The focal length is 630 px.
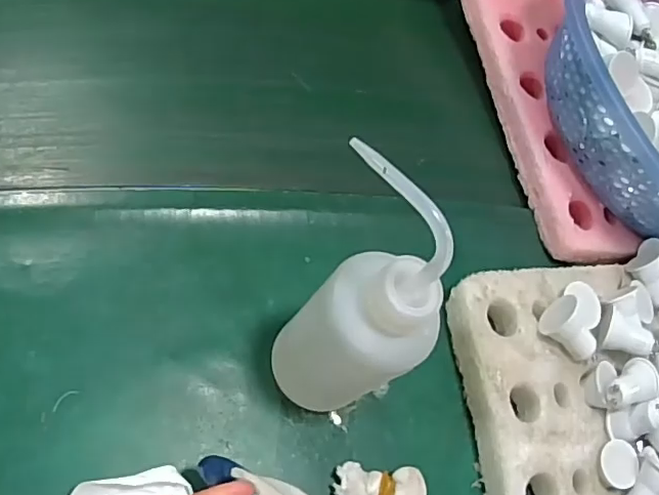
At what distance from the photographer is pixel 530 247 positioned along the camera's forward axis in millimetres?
492

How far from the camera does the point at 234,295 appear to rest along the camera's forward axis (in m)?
0.389

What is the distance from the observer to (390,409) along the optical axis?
393mm

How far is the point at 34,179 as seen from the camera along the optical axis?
0.384 meters

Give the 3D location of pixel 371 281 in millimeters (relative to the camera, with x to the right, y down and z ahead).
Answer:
(19, 15, 292)

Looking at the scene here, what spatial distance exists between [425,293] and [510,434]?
156 mm

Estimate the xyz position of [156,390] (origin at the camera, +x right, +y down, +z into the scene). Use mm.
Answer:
(-99, 82, 345)

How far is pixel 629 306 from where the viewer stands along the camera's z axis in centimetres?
43.4

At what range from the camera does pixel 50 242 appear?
14.32 inches

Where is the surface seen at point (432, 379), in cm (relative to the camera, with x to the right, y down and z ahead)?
(7.1, 8.5, 41.4)

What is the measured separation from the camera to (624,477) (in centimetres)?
38.4

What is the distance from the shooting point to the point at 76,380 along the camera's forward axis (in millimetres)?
333

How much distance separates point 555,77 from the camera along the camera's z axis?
49.6 centimetres
